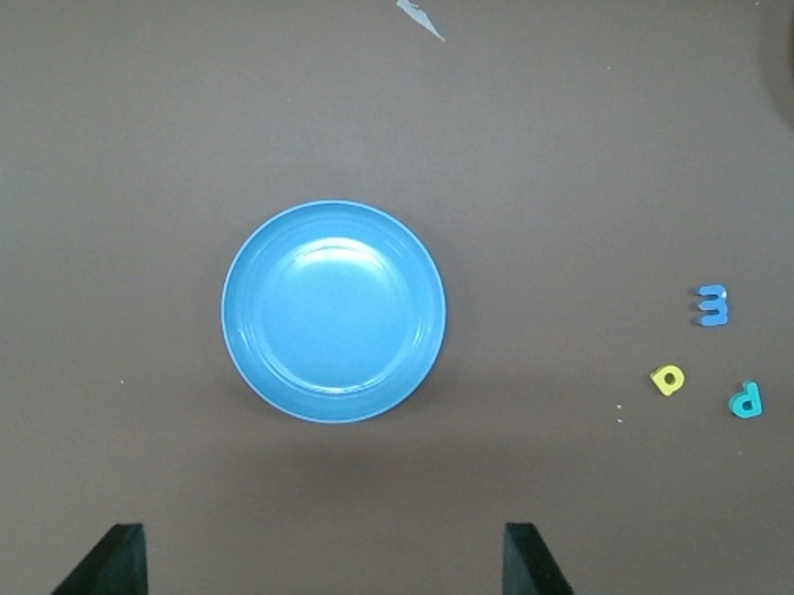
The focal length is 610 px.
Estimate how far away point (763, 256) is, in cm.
54.5
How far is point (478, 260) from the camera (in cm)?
55.2
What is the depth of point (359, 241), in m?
0.546
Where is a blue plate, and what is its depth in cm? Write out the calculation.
Position in the image: (332, 312)
Endpoints: (221, 312), (447, 312)
Span in pixels = 447 − 221 = 226 px
Physical span ≈ 19.8 cm
Depth = focal length × physical span ÷ span in pixels = 610 × 19.8 ÷ 226 = 53.4 cm
